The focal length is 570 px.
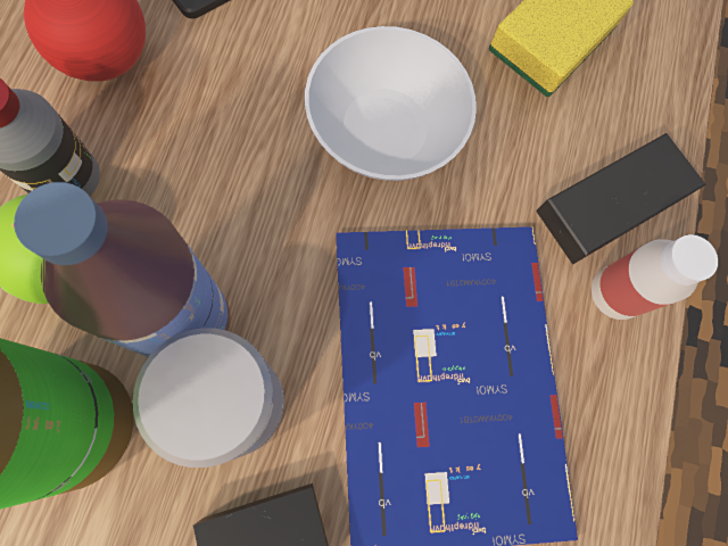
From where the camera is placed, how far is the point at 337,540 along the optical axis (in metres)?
0.390

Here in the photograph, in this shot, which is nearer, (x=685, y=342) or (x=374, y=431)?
(x=374, y=431)

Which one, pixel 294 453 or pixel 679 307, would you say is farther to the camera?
pixel 679 307

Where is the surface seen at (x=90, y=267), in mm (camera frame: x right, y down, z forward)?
(-115, -2, 239)

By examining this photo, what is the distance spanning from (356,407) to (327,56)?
26.8cm

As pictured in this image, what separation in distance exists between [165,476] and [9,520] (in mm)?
103

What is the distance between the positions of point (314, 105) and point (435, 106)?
0.103 m

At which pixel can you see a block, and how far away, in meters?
[619,198], 0.444 meters

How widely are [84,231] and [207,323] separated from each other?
0.481 ft

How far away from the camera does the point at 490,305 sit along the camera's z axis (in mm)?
433

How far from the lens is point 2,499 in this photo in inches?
10.50

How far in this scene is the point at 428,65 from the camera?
0.465m

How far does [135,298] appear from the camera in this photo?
0.858 feet

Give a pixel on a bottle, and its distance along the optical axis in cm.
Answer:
(653, 276), 37.7 cm

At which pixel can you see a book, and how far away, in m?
(449,390), 0.414 m

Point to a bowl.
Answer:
[390, 102]

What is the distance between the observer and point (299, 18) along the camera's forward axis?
498 mm

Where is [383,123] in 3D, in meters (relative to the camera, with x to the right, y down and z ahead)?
(0.017, -0.124, 0.473)

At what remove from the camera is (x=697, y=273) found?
0.357 metres

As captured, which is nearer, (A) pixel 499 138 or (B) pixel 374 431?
(B) pixel 374 431

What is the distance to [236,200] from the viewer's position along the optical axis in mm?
450
